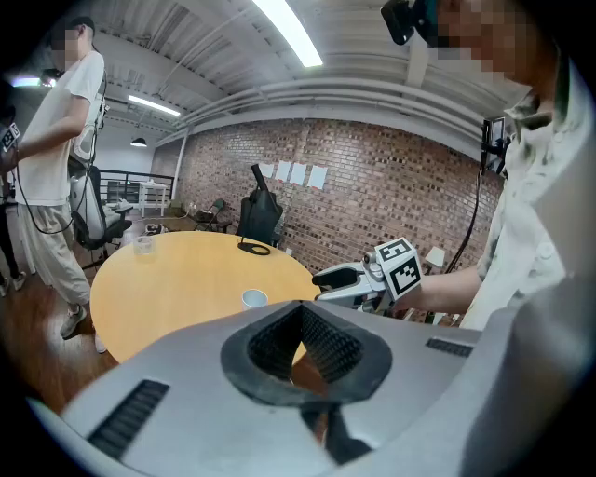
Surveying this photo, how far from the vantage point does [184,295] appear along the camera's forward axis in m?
0.368

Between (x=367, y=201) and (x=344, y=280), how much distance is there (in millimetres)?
1547

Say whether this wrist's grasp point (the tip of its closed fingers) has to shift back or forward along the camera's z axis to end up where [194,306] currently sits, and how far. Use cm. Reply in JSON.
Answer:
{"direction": "forward", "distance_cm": 24.0}

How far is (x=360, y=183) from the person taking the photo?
157.5 cm

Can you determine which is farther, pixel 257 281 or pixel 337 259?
pixel 337 259

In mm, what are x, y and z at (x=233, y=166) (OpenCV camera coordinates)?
(-1245, -1319, 2348)

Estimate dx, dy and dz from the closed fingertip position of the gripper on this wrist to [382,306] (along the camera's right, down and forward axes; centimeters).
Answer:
(14.4, 7.5, 11.1)

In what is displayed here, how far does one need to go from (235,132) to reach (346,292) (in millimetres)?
3257

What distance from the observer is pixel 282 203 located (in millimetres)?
2046

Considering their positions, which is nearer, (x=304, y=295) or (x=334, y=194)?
(x=304, y=295)

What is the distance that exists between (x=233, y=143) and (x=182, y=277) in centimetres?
285.0

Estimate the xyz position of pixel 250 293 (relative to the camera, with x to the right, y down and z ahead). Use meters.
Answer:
(-0.148, 0.174, 0.392)

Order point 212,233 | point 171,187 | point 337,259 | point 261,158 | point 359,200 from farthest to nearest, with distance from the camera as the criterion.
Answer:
point 171,187 → point 261,158 → point 337,259 → point 359,200 → point 212,233

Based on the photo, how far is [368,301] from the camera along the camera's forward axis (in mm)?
218

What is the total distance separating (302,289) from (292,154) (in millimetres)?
1925

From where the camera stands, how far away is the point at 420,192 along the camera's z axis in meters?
1.287

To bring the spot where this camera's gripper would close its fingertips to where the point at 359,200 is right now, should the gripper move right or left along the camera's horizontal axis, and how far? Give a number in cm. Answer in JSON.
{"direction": "right", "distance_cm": 72.8}

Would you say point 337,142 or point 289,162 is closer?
point 337,142

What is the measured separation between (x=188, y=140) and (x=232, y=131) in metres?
2.104

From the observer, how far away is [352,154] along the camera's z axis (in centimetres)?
156.5

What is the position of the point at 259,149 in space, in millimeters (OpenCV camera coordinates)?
(-673, -1461, 2100)

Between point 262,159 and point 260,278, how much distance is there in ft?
6.946

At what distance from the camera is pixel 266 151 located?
2050 mm

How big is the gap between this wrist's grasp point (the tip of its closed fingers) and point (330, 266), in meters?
1.835

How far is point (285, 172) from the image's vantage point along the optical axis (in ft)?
6.480

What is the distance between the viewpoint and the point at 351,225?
5.531 feet

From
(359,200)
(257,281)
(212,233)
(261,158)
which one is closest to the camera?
(257,281)
